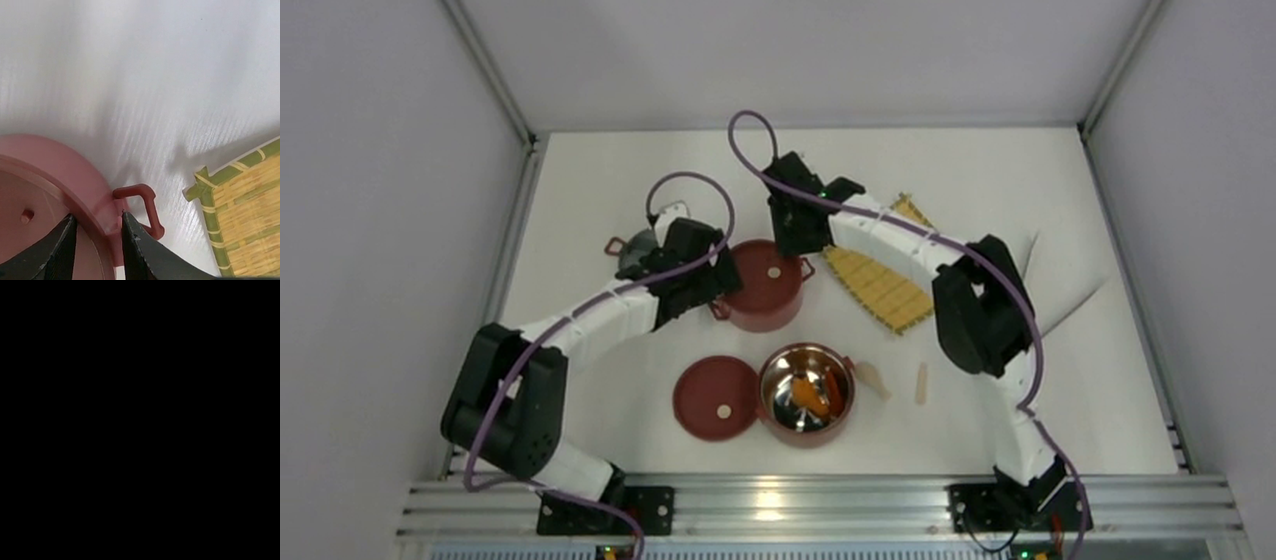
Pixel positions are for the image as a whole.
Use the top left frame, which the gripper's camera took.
The approach-axis offset between the TCP and the side handle near (142, 207) is 3.8 centimeters.
Taken left-right from the claw, the side handle near (142, 207) is located 3.2 centimeters to the right.
